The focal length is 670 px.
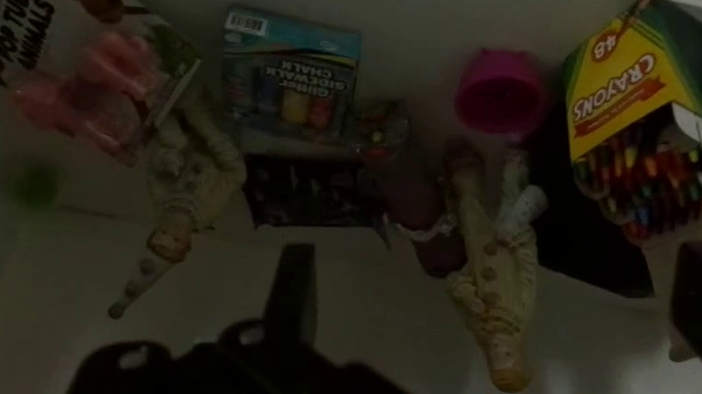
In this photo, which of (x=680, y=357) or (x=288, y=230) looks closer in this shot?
(x=680, y=357)

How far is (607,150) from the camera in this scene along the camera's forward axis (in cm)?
37.0

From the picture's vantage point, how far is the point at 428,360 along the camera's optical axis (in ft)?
2.164

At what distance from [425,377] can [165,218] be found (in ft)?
0.996

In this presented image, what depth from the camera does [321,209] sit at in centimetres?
60.3

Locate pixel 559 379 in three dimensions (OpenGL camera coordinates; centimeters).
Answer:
(21.2, -18.6, -68.0)

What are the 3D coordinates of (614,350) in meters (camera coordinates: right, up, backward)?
(0.281, -0.163, -0.708)

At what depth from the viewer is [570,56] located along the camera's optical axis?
425 millimetres

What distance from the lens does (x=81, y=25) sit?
435 mm

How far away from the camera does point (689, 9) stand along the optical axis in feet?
1.270

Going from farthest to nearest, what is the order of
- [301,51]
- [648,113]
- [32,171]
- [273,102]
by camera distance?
[32,171], [273,102], [301,51], [648,113]

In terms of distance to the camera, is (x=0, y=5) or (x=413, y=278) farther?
(x=413, y=278)

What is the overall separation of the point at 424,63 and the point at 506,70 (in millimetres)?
61

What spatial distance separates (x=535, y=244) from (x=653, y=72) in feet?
0.513

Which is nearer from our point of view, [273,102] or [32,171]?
[273,102]

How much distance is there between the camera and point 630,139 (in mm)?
359

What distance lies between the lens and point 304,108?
1.509 feet

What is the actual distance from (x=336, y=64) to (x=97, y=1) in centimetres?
15.3

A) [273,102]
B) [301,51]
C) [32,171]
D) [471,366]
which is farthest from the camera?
[471,366]

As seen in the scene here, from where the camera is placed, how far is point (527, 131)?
0.450 metres

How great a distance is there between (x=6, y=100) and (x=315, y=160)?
246 millimetres

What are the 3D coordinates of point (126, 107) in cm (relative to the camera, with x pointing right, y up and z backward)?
(-15.5, 6.2, -46.7)

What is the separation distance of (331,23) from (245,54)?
0.059m
